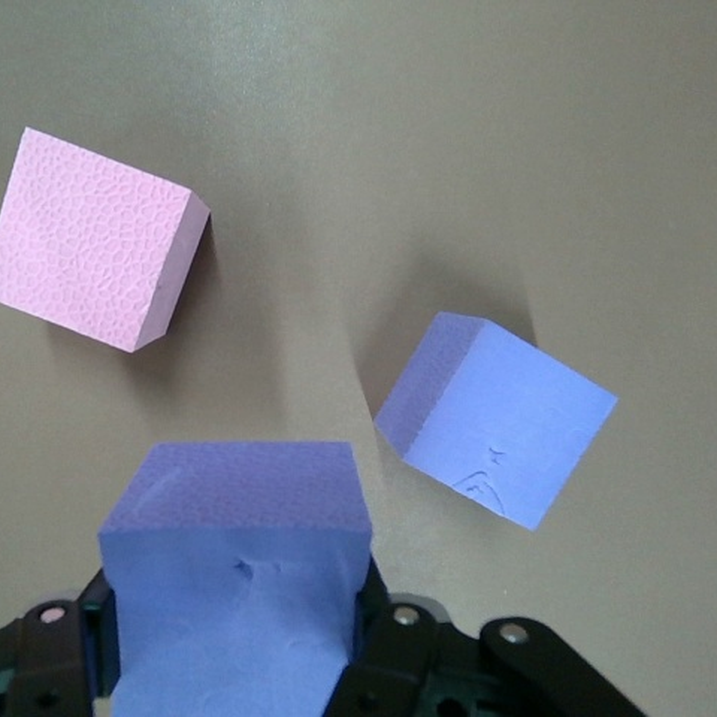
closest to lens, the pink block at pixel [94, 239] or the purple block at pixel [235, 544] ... the purple block
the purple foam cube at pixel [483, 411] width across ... 7.8 cm
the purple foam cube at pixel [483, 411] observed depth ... 21.3 cm
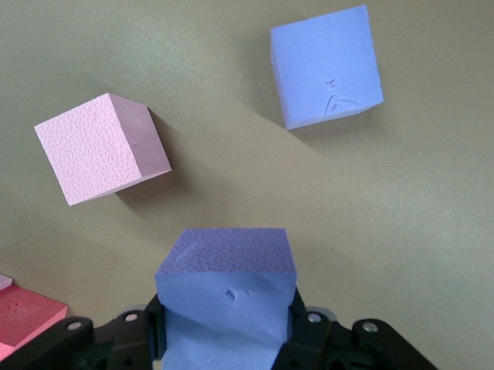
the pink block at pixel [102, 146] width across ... 8.2 cm
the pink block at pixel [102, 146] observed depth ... 20.2 cm
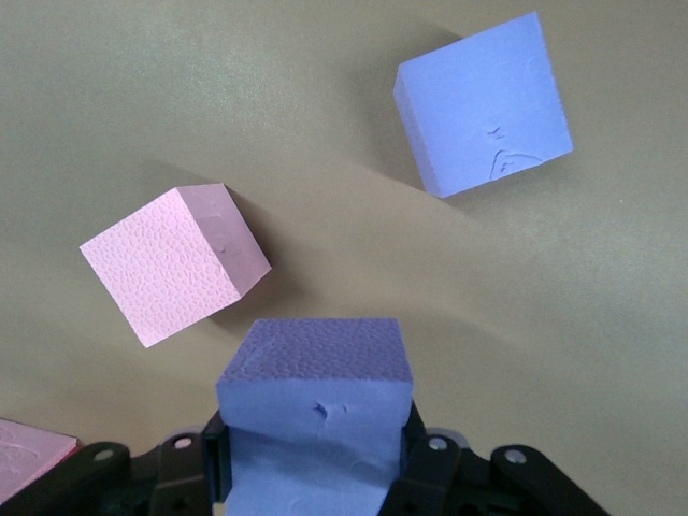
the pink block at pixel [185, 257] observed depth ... 19.9 cm
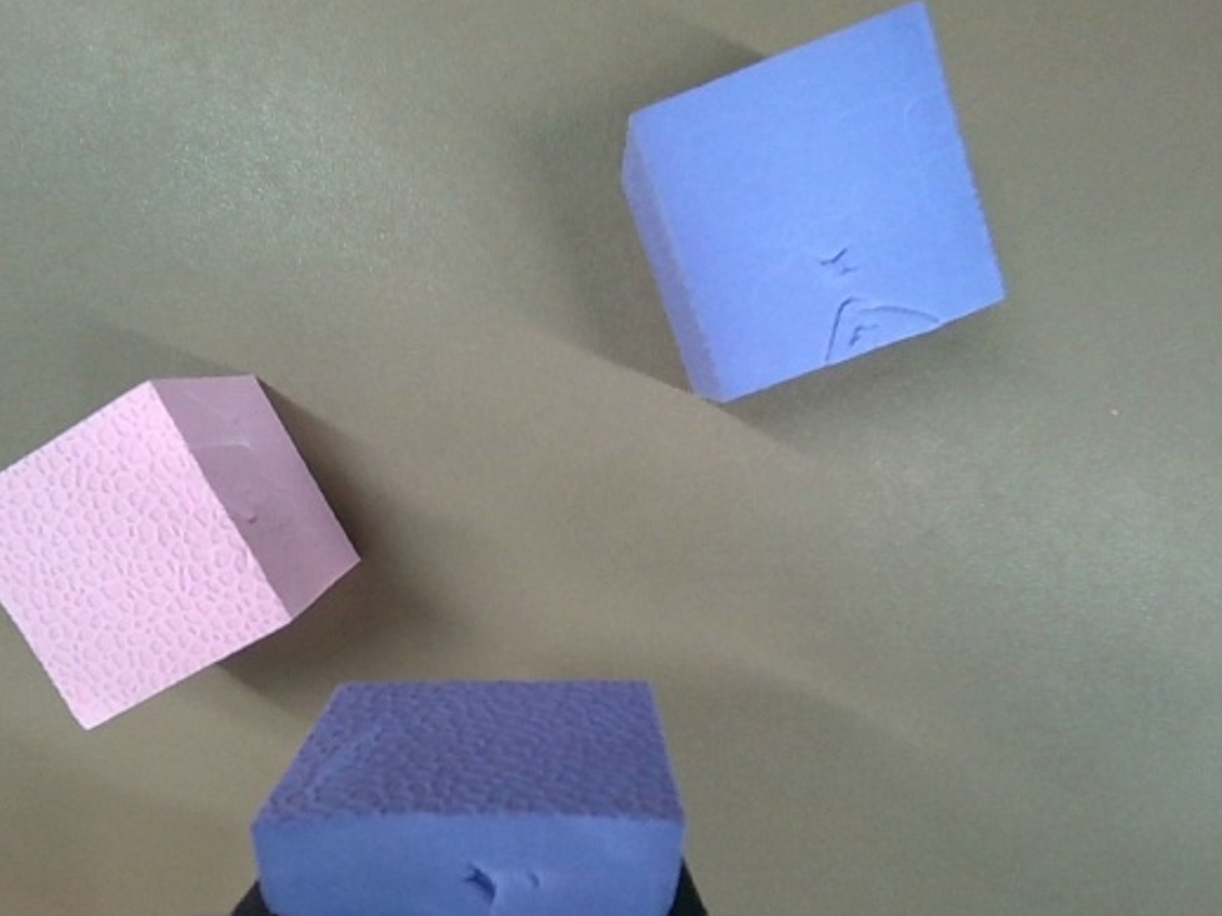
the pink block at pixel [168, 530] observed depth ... 20.1 cm
